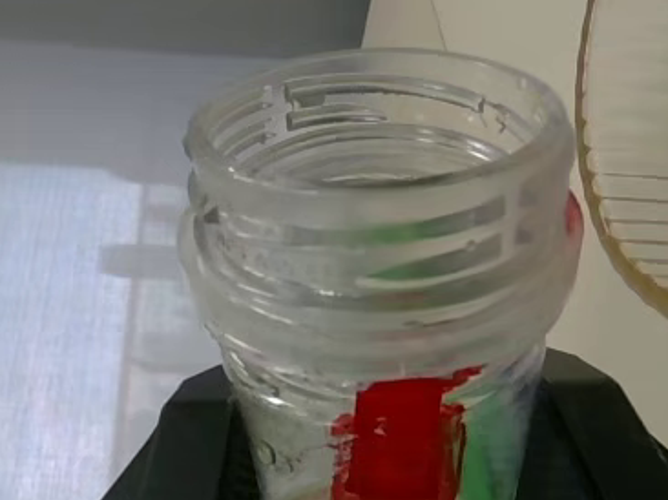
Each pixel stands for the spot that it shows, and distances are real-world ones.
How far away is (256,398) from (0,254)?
0.857 meters

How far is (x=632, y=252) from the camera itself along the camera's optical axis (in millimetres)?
103

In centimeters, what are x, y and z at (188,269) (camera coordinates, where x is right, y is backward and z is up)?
(-1.4, -6.7, -0.2)

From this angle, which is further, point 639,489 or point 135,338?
point 135,338

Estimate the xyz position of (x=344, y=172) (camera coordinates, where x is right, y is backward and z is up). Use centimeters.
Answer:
(0.1, -8.0, 0.8)

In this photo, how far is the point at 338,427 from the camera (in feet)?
0.215

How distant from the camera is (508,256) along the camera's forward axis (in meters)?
0.061

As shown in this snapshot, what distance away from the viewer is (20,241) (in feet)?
2.773

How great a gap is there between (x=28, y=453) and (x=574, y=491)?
31.77 inches

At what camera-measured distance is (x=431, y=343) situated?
0.061 meters

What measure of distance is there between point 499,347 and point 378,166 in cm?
2.5

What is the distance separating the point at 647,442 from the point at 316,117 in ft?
0.152

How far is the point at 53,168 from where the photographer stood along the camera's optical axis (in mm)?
885

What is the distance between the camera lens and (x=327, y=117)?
7.8 cm

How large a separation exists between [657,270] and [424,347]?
0.049 meters

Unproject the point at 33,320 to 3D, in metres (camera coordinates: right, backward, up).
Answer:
(-0.347, -0.816, -0.081)

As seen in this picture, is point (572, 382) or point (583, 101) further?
point (583, 101)

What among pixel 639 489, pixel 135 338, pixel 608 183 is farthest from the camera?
pixel 135 338

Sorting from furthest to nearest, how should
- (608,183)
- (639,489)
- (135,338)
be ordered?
1. (135,338)
2. (608,183)
3. (639,489)

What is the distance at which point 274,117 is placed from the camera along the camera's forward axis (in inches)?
3.06

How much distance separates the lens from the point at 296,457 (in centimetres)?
7.0

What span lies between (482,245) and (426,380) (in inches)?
0.50
